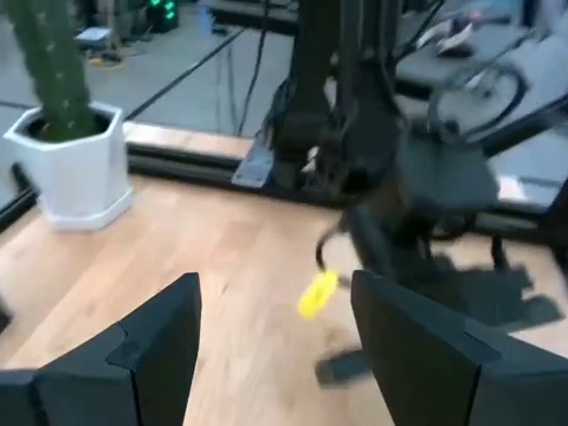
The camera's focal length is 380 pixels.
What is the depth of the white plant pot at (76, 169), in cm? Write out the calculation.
True size ~ 12.5 cm
Opposite edges: (28, 173), (126, 160)
Size in pixels = sqrt((126 - 28)**2 + (173 - 160)**2) = 99 px
Depth = focal length * true size / size in pixels = 380 * 12.5 / 99 = 48.0 cm
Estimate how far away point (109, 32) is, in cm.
398.7
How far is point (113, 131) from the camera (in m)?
0.486
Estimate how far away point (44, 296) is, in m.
0.446
